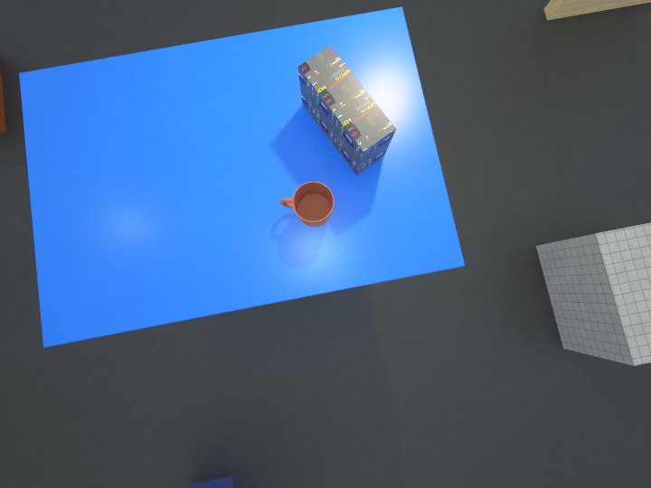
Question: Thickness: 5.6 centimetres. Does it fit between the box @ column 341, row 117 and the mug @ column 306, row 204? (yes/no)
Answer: yes

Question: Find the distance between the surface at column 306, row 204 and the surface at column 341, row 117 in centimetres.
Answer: 21.5

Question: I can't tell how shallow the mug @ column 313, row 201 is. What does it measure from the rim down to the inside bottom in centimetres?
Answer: 8.0

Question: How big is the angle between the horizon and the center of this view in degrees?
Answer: 83

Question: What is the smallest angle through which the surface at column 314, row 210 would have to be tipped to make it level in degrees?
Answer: 0

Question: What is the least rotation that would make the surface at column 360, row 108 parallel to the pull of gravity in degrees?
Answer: 90

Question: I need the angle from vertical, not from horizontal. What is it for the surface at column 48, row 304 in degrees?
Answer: 90

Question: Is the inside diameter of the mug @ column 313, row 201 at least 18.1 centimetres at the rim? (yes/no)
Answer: no

